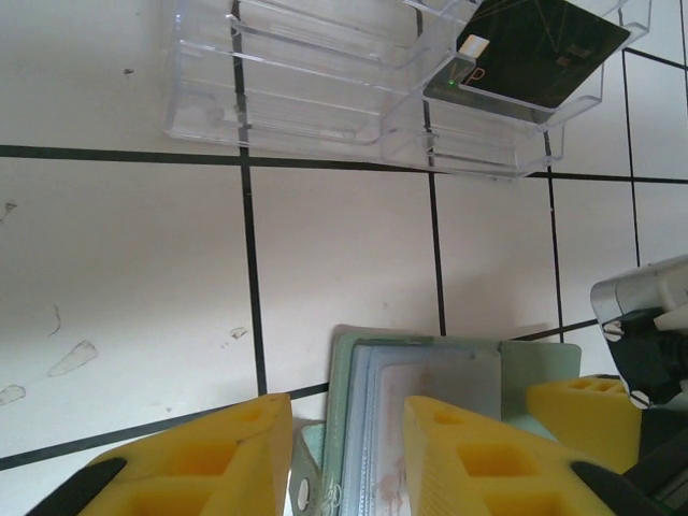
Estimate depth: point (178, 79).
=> 164 millimetres
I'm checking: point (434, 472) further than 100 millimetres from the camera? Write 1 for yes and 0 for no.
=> 0
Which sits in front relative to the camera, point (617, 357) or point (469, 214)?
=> point (617, 357)
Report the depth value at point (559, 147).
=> 278 millimetres
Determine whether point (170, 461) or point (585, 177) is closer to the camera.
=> point (170, 461)
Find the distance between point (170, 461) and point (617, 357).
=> 123 millimetres
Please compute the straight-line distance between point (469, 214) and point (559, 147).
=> 97 millimetres
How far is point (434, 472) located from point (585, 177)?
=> 287 millimetres
